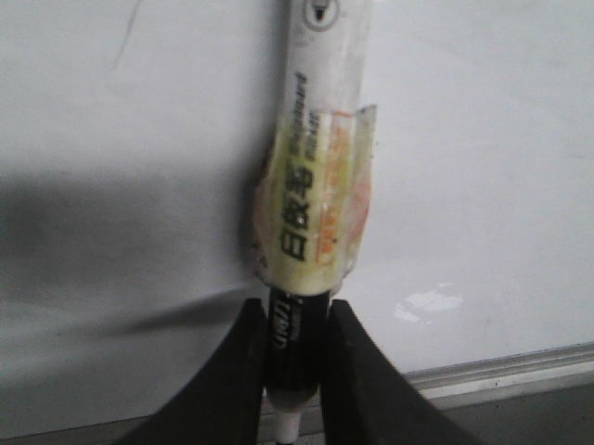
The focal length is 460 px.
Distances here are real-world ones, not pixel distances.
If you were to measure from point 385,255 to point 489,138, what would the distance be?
4.3 cm

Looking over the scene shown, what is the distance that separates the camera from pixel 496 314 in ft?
0.519

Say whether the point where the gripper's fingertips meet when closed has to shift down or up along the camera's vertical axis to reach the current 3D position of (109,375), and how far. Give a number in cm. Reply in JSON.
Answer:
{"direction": "down", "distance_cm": 2.0}

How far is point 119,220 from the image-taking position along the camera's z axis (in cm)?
11.6

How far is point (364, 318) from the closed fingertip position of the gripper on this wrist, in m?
0.039

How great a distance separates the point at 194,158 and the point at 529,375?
15.2 cm

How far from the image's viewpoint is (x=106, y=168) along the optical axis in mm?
108

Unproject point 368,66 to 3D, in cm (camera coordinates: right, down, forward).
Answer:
(1.6, -3.2, 10.6)

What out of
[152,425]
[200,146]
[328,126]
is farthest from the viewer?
[200,146]

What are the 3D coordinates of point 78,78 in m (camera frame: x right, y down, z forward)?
(-0.046, -0.027, 0.098)

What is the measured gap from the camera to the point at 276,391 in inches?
4.27

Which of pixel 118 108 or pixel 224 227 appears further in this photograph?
pixel 224 227

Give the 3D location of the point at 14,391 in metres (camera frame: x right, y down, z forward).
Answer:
(-0.085, 0.057, 0.139)

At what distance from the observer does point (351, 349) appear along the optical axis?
0.089 m

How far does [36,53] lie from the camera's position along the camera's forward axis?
9.4cm

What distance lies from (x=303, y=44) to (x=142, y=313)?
0.294 feet

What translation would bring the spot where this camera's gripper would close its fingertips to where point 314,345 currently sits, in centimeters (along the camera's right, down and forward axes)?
(0.4, 0.0, -1.1)

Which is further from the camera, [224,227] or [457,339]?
[457,339]

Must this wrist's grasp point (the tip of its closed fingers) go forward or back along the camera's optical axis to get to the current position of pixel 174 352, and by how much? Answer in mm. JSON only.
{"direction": "forward", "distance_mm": 26}

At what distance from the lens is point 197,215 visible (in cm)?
11.9

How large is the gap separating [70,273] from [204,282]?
3.5 cm

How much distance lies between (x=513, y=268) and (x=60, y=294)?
135mm

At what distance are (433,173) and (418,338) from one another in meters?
0.064

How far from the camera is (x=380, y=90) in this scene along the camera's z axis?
0.109 meters

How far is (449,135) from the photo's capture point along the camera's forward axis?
0.119 metres

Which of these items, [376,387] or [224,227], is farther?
[224,227]

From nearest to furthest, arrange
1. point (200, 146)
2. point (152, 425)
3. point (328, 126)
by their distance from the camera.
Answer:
point (152, 425) < point (328, 126) < point (200, 146)
